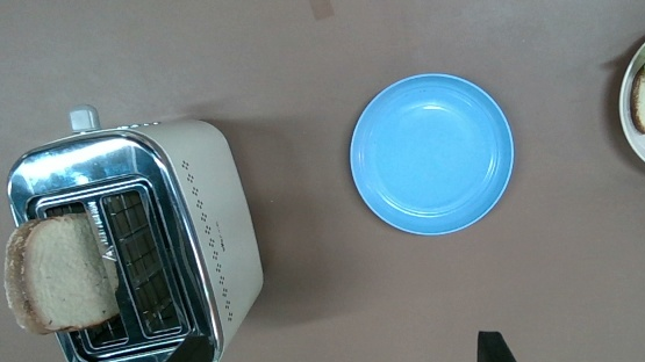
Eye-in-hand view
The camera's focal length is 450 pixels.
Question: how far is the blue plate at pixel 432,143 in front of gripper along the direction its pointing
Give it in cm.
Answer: 40.4 cm

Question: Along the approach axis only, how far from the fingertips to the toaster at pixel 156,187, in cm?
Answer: 23.3 cm

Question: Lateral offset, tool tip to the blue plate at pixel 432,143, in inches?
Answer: 3.2 in to the right

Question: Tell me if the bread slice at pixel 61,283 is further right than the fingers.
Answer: No

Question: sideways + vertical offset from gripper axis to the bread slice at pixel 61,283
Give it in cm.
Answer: 25.9 cm to the left / 5.2 cm down

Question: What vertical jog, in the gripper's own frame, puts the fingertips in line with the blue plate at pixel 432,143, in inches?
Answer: 2.5 in up

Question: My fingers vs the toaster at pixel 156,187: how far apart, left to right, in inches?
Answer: 7.2 in to the left

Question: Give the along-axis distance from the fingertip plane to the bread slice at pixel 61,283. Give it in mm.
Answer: 212 mm

